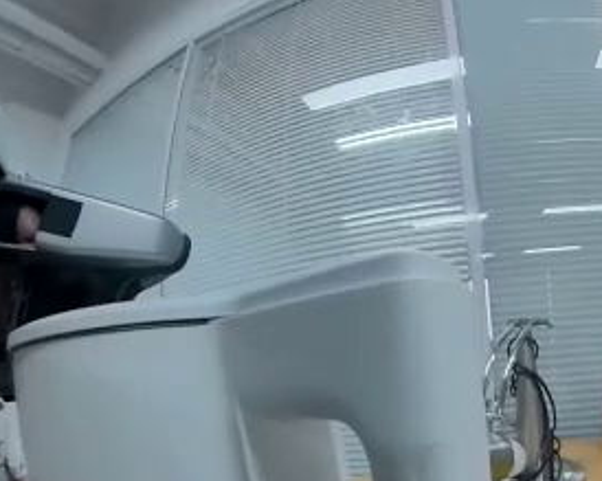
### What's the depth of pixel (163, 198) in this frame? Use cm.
131.6

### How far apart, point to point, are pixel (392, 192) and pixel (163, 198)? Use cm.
85.0

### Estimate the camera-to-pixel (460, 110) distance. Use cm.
82.1

